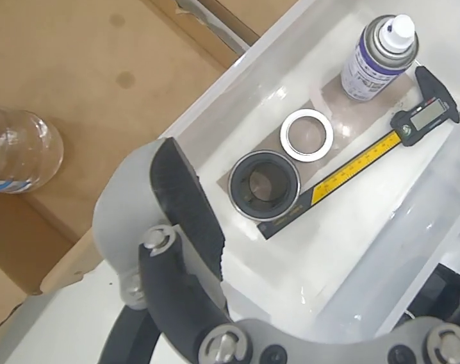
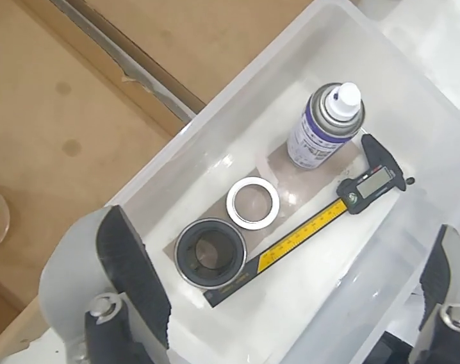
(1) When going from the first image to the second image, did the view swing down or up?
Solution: Up
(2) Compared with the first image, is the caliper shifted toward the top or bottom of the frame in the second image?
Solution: Bottom
